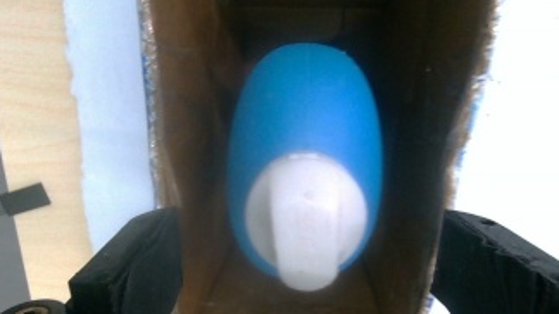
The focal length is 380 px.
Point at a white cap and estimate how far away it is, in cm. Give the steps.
Pixel: (306, 214)
Opposite edges: (261, 172), (348, 259)
Span in the image = sqrt((348 - 261)**2 + (259 - 172)**2) = 123 px
Physical span ~ 3.2 cm
Distance = focal length * physical span / span in the image = 380 * 3.2 / 123 = 9.9 cm
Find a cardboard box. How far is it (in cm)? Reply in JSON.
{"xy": [414, 40], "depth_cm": 16.1}
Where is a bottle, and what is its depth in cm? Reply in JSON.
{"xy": [306, 161], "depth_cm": 9.8}
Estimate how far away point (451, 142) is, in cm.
11.9
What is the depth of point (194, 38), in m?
0.15
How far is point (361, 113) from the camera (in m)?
0.12
